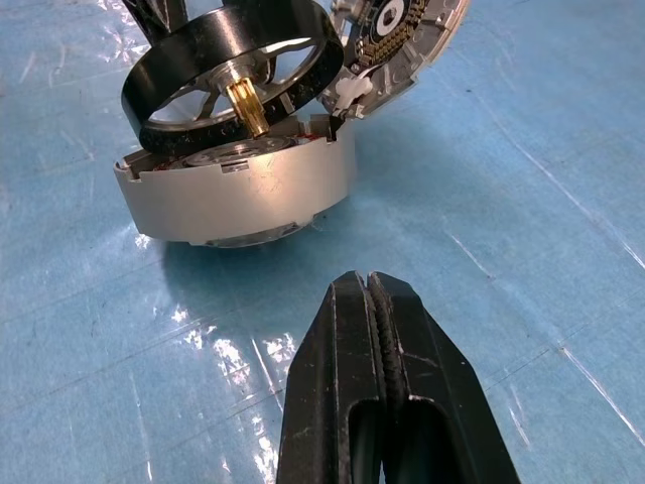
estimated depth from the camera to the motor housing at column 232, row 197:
12.9 cm
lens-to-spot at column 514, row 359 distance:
15.6 cm
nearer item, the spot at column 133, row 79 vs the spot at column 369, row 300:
the spot at column 369, row 300
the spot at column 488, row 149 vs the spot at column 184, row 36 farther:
the spot at column 488, row 149
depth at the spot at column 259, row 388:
15.0 cm
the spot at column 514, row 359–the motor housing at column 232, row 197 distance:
12.5 cm
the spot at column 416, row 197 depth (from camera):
20.0 cm
